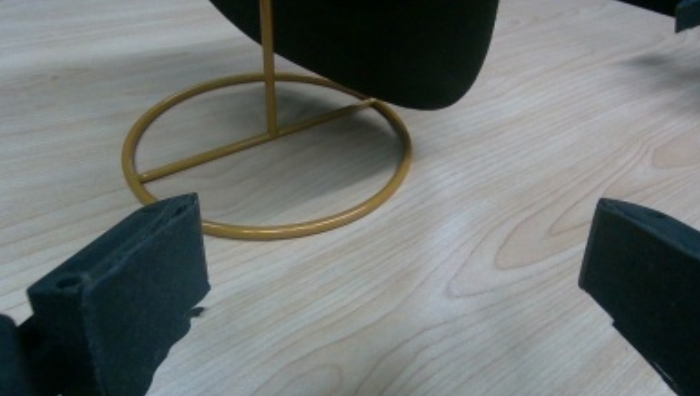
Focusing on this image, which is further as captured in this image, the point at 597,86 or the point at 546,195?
the point at 597,86

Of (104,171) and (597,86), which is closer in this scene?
(104,171)

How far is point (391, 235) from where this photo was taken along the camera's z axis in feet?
0.597

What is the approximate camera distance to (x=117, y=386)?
2.44 inches

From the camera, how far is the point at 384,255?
0.173 m

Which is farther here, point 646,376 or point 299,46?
point 299,46

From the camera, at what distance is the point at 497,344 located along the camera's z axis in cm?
14.4

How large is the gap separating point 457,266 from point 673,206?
5.42 inches

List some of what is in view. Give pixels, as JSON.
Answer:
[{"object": "thin gold wire ring-base stand", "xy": [271, 151]}]

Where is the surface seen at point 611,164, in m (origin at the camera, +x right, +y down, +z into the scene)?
(0.159, -0.020, 0.236)

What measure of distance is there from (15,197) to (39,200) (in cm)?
1.2

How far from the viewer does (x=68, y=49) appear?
312mm

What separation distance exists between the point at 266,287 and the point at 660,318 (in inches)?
4.95

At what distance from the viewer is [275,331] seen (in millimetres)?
143

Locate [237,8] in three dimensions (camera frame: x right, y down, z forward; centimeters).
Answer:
(-6.3, -10.6, 22.1)

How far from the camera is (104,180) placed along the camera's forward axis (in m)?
0.199

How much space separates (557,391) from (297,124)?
18.9 cm

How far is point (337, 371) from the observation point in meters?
0.133
